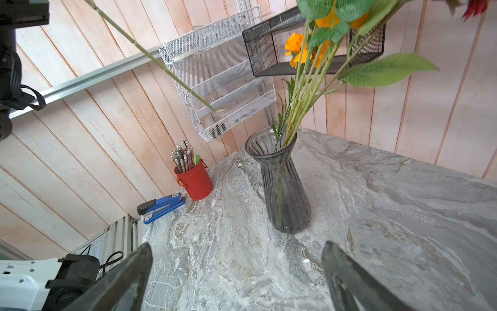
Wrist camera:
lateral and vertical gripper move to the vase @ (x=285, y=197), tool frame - right by 9.1 centimetres / down by 13.8 centimetres
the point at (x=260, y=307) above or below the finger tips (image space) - below
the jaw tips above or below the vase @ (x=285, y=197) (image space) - below
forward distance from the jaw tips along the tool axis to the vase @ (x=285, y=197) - 21.0 centimetres
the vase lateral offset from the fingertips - right by 9.1 centimetres
